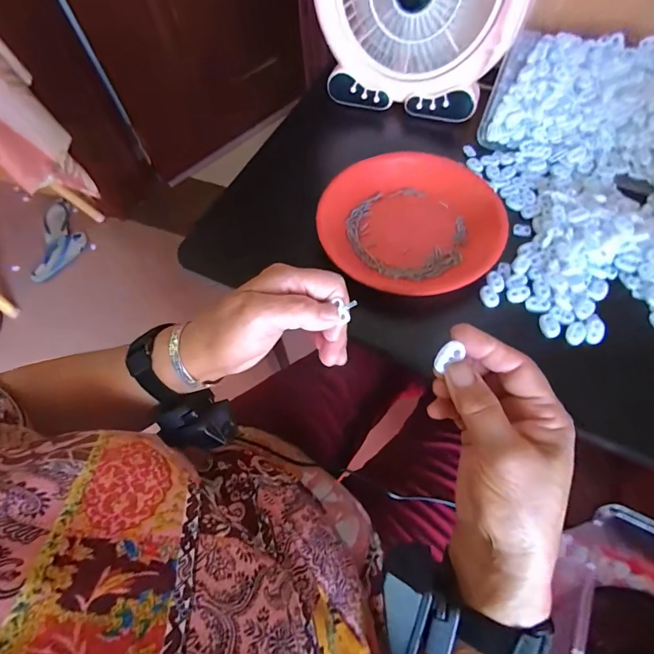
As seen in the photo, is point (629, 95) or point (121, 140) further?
point (121, 140)

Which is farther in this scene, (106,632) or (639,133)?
(639,133)

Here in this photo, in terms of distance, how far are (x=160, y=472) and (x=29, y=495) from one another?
6.6 cm

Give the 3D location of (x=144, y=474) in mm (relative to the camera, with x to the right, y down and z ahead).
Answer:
(-110, 89, 231)

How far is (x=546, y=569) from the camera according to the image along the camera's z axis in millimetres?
205

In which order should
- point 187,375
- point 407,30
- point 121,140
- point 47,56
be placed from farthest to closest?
1. point 121,140
2. point 47,56
3. point 407,30
4. point 187,375

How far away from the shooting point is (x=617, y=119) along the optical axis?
1.503 feet

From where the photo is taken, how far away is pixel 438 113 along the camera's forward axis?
504 millimetres

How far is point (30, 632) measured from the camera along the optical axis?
15.3 cm

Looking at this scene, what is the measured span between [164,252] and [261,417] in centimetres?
115.5

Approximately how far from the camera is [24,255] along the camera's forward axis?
1766 millimetres

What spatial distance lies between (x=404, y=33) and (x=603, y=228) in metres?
0.322

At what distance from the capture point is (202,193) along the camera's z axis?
1.587 meters

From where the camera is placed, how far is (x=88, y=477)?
21.2 cm

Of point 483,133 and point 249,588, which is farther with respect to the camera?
point 483,133

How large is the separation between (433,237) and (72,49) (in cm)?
133.8

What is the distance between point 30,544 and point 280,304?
172 mm

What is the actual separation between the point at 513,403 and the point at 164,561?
0.216m

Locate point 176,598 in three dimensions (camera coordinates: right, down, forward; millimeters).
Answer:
(-73, 132, 186)

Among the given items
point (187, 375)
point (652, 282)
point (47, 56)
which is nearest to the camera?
point (187, 375)

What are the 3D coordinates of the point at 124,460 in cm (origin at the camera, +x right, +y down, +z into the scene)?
(-12.2, 8.1, 23.1)

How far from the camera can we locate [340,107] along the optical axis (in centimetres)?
54.8

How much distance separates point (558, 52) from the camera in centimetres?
47.2
